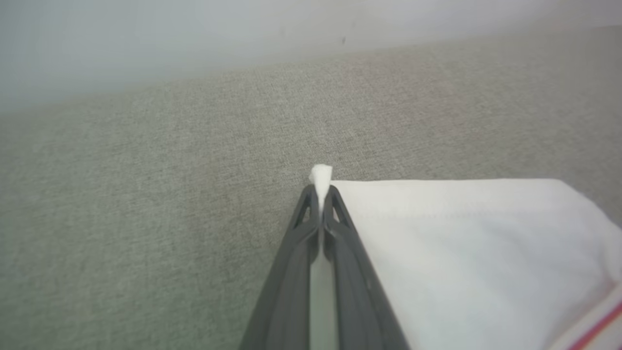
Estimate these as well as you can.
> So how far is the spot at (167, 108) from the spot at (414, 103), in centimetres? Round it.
15 centimetres
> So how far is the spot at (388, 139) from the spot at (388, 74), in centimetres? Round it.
6 centimetres
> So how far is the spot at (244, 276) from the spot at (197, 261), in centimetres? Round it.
2 centimetres
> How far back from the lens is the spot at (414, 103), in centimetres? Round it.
14 centimetres
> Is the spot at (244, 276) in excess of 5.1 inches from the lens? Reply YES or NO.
NO
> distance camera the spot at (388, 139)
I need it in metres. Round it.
0.13 metres
